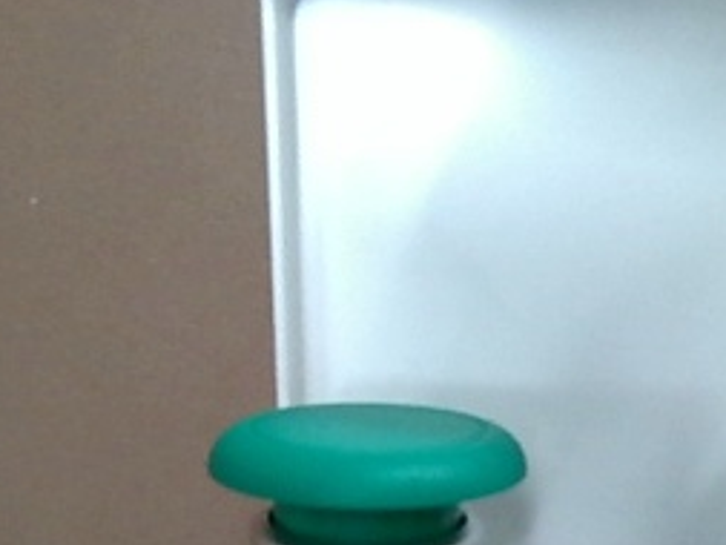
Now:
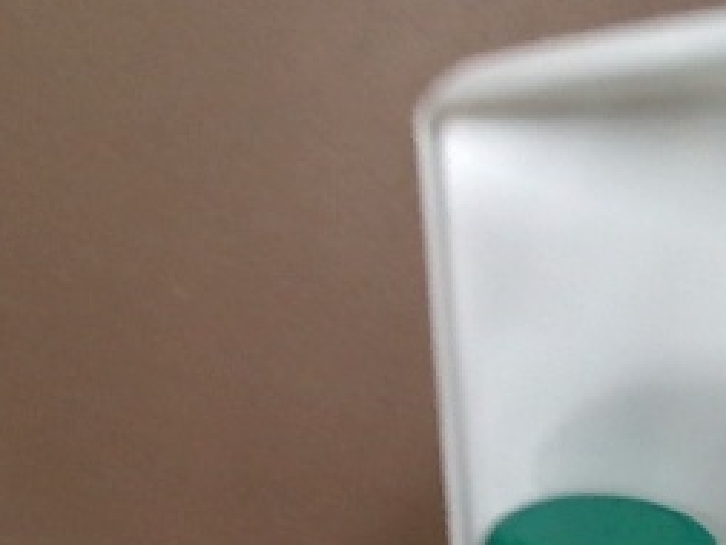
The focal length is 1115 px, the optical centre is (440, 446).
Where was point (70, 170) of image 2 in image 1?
out of view
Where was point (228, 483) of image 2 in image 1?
[79, 412]
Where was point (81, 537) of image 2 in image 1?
out of view
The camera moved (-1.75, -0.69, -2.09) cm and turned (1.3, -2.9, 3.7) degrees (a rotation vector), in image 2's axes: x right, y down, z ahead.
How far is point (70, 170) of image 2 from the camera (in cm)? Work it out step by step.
In image 1: out of view, so can't triangulate
Depth ≈ 27.8 cm
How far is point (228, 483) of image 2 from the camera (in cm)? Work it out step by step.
In image 1: (79, 412)
Lens distortion: small
With the camera's turn undone = (79, 412) rotated by (-1.3, 2.9, -3.7) degrees = (140, 459)
Parallax in x = 140 - 228 = -88 px
Pixels from centre = 140 - 440 = -300 px
Depth = (focal length · move right - pixels from centre · move ahead) / parallax = (1115 · (-1.75) - (-300) · (-2.09)) / (-88) = (-1951.25 - 627) / (-88) = -2578.25 / (-88) = 29.3 cm
